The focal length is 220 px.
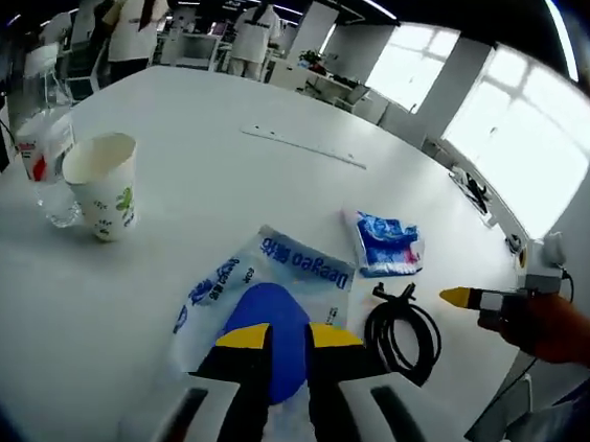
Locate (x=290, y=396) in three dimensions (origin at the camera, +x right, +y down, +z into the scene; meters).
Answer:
(-0.002, 0.127, 0.123)

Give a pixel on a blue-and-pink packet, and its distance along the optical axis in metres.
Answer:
(387, 242), 0.282 metres

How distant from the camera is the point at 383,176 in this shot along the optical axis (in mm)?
507

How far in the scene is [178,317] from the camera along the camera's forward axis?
0.459ft

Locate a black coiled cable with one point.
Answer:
(403, 329)

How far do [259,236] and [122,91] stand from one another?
582 mm

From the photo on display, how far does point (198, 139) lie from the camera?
317 millimetres

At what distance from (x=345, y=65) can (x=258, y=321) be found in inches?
227.93

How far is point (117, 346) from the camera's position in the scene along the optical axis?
101 millimetres

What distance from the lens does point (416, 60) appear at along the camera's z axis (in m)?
2.546

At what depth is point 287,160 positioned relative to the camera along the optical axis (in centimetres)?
36.6

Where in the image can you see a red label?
(41, 164)

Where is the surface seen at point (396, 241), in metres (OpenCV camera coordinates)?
(0.146, 0.029, 0.292)

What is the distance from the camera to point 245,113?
0.463 metres

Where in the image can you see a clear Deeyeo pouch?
[304, 270]

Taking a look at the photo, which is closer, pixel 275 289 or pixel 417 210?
pixel 275 289

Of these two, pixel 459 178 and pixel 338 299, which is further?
pixel 459 178

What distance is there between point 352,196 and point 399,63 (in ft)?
13.852

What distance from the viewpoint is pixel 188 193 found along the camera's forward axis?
0.230 m

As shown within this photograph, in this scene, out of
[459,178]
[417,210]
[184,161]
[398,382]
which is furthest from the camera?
[459,178]

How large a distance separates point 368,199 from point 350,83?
11.230 ft

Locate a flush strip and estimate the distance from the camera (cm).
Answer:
[303, 146], 43.5 cm

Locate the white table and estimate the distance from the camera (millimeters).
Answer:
(188, 188), 236 millimeters
